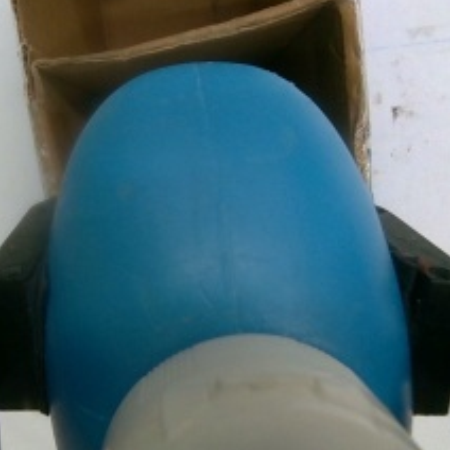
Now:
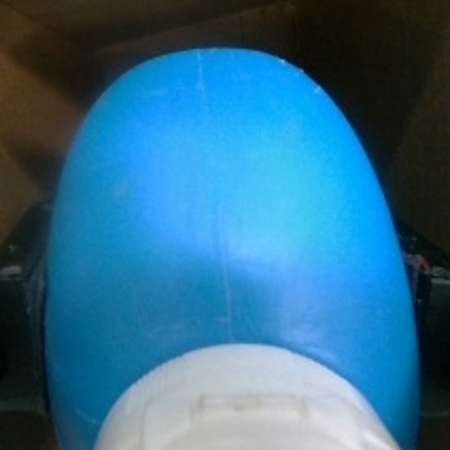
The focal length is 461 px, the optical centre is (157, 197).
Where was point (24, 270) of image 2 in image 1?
on the gripper
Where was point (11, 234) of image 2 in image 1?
on the gripper
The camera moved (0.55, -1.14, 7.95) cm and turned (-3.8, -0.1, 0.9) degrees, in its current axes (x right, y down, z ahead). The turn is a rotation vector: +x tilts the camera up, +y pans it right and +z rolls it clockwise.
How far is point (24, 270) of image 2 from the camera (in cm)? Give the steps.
Match in image 1: it moves with the camera, so can't triangulate
Depth ≈ 7.1 cm
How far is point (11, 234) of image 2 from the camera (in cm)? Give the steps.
Match in image 1: it moves with the camera, so can't triangulate
Depth ≈ 8.1 cm
